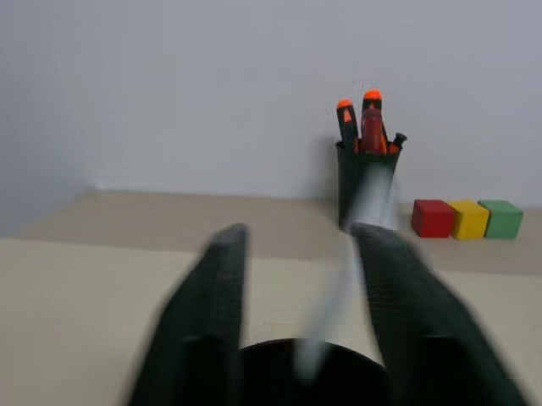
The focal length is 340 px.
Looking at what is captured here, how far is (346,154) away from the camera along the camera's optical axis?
428 millimetres

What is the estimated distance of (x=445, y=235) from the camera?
453 millimetres

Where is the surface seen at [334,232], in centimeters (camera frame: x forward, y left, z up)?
(45.8, -8.7, -3.8)

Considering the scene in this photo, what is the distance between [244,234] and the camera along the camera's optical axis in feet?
0.315

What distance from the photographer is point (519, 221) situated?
44.0 cm

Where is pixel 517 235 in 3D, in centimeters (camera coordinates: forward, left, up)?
(45.6, -33.9, -4.3)

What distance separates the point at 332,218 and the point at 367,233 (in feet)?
1.340

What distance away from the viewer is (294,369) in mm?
143

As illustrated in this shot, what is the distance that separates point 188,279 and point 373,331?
4.6 cm

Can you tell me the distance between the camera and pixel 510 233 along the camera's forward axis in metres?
0.445

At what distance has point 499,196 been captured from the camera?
20.77 inches

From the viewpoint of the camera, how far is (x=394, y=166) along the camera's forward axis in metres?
0.432
